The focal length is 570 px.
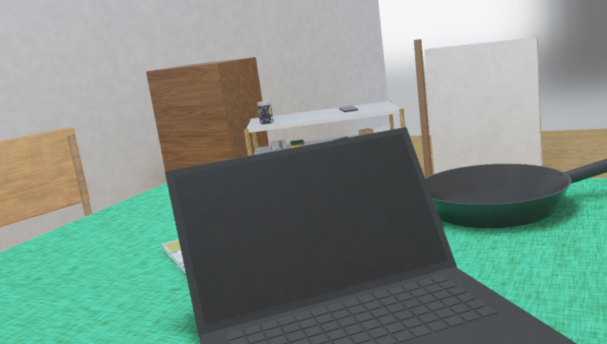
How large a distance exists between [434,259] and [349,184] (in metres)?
0.140

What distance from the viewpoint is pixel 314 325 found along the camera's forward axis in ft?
1.998

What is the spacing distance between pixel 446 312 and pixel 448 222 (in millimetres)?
313

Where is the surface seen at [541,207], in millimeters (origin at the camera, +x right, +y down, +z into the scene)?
(348, 52, 825)

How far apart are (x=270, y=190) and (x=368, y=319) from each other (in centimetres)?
19.7

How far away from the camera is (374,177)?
0.731m

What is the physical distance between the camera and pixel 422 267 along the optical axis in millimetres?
697

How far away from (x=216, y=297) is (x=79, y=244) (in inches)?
19.87

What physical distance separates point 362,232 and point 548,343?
0.252m

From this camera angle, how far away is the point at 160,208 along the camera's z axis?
121.4 centimetres

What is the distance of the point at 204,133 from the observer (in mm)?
2944

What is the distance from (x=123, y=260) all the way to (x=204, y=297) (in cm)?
34.1

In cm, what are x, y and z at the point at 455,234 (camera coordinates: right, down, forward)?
(22.5, 9.3, 84.0)

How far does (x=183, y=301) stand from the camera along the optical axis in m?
0.745

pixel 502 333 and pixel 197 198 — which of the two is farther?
pixel 197 198

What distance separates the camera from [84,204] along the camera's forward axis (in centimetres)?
230.3

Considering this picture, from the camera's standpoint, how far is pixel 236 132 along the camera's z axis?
115.46 inches

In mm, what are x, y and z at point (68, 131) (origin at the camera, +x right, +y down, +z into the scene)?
(-903, -157, 2247)

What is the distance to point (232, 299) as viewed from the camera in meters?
0.644
